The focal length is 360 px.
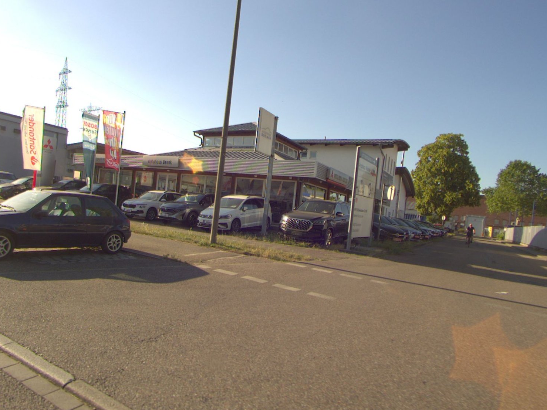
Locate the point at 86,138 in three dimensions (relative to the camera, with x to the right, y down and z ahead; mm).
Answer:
(-9954, -3430, 18795)

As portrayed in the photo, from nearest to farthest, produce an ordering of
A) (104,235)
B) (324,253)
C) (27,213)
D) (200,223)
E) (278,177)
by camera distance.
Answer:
(27,213)
(104,235)
(324,253)
(200,223)
(278,177)

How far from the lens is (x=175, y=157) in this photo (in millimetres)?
26349

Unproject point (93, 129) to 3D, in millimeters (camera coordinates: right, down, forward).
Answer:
(-9863, -3990, 19338)

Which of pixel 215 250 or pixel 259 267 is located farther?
pixel 215 250

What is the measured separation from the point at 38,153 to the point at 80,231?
760 inches

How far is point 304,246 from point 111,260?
7.16 m

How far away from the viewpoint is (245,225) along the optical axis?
642 inches

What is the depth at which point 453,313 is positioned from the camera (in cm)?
645

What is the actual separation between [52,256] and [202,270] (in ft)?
10.6

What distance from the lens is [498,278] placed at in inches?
458

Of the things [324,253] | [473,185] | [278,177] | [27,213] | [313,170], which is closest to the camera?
[27,213]

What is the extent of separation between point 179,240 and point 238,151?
1556 centimetres

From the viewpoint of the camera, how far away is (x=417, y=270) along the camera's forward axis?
11.1m

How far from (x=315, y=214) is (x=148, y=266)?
787 cm

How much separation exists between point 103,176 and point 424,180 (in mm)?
49574

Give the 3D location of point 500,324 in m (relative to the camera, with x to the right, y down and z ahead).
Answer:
(3.61, 1.84, 6.10)

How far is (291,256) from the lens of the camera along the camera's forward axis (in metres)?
11.0

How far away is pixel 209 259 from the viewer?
8860 mm

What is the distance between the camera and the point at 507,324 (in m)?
6.15

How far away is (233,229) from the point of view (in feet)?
51.2

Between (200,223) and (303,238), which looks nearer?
(303,238)
